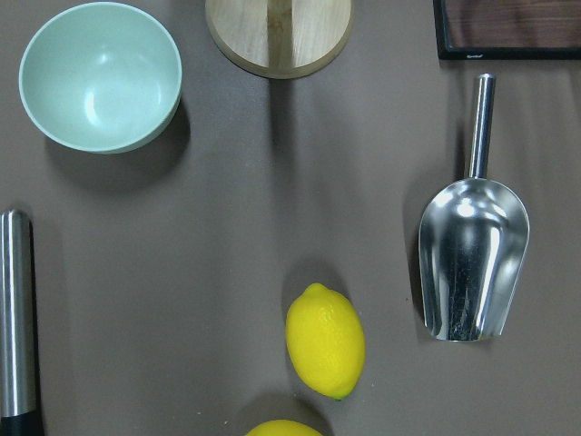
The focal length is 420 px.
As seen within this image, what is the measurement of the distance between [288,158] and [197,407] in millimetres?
240

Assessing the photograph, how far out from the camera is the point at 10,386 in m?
0.341

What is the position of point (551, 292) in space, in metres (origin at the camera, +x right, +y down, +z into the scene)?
(0.248, 0.073, 0.399)

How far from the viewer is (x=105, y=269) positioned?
1.252 feet

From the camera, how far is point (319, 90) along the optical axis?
16.54 inches

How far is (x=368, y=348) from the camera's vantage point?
38.2 cm

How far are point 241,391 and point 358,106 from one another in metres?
0.291

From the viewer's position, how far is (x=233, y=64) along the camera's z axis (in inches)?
16.53

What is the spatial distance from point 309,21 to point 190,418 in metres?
0.389

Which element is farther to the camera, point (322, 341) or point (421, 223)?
point (421, 223)

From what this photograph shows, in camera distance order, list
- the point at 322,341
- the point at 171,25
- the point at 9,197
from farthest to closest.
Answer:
1. the point at 171,25
2. the point at 9,197
3. the point at 322,341

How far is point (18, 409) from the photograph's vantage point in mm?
339

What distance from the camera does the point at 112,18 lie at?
373 mm

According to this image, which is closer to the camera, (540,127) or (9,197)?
(9,197)

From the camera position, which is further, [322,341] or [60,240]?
[60,240]

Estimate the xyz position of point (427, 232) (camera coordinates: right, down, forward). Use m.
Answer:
(0.120, 0.015, 0.373)

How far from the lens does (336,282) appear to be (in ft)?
1.281

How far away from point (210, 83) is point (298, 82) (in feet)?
0.286

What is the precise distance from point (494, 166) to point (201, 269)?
0.301 metres

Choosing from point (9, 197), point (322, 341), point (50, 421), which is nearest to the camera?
point (322, 341)

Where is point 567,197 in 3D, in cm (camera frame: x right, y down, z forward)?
(27.4, -1.9, 41.5)

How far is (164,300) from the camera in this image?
1.246 feet

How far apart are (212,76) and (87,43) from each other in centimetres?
11.5
